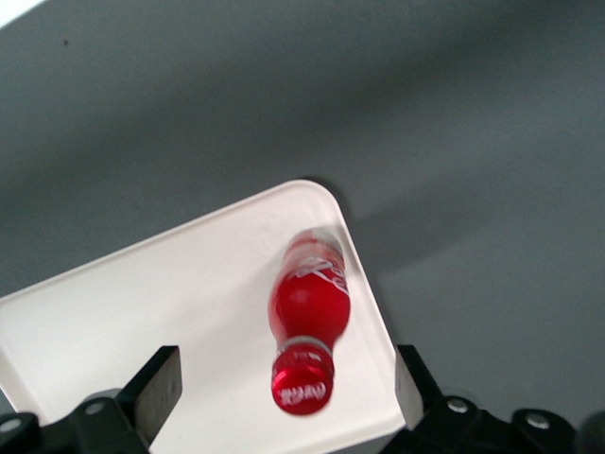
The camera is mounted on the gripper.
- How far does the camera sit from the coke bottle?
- Around 0.222 meters.
